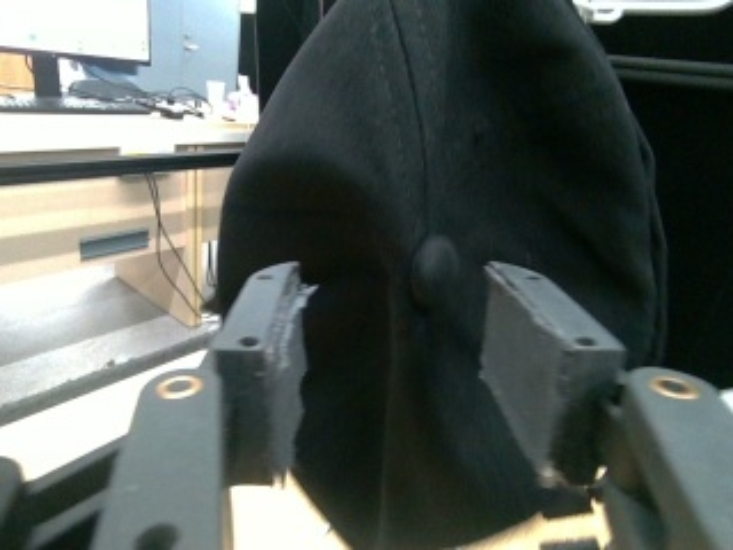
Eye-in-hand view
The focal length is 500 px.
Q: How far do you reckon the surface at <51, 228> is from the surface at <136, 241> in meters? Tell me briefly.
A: They're about 0.25 meters apart.
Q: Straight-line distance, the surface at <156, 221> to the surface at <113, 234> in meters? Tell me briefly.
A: About 0.14 meters, straight-line.
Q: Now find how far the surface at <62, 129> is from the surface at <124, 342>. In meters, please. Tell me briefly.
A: Looks like 0.70 meters.
